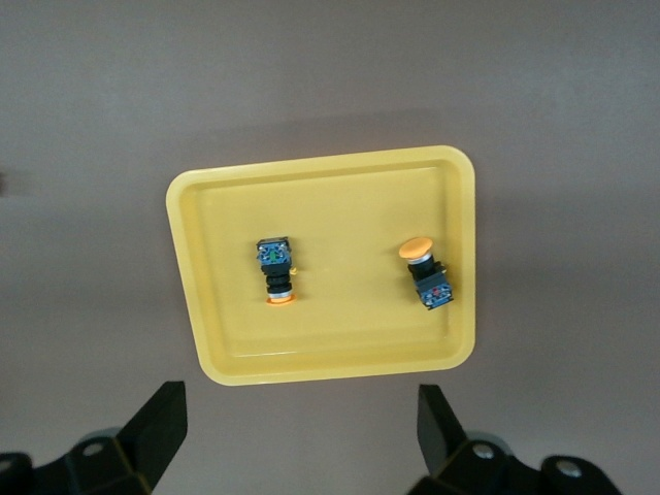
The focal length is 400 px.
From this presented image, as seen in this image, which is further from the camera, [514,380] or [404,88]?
[514,380]

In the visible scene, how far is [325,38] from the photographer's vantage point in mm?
412

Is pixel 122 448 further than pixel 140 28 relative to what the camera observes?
No

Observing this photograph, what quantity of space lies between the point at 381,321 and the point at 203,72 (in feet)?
1.143

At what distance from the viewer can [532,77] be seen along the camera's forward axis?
0.417 metres

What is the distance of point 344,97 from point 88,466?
0.401 meters

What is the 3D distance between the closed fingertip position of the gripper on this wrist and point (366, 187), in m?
0.319

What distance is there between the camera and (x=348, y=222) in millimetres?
462

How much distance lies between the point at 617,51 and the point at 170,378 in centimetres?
64.2

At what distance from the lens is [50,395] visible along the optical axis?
53.3 cm

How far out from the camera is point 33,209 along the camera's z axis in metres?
0.467

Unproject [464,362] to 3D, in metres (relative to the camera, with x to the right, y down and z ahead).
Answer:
(0.168, 0.144, 0.507)

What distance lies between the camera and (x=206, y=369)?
0.488 m

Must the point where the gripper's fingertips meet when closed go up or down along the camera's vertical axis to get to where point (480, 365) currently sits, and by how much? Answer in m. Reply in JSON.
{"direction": "down", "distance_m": 0.089}

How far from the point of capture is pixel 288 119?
1.424 feet

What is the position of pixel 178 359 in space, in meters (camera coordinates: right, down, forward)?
(-0.199, 0.143, 0.515)

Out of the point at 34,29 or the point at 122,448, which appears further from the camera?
the point at 34,29

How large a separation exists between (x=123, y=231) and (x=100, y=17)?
0.229 m

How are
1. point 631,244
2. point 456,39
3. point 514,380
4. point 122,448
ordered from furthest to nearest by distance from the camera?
point 514,380, point 631,244, point 456,39, point 122,448

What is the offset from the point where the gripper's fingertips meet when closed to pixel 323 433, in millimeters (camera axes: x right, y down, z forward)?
(-2, 191, 375)

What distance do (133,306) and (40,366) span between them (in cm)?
16.1

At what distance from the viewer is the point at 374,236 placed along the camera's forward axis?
46.6cm

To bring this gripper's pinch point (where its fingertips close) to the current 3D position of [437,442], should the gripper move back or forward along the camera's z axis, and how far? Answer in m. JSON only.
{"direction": "back", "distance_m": 0.043}

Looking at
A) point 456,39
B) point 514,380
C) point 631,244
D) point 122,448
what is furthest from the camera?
point 514,380

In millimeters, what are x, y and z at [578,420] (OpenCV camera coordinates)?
(326, 227, 525)

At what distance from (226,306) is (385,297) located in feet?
0.643

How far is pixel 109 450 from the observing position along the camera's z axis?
103mm
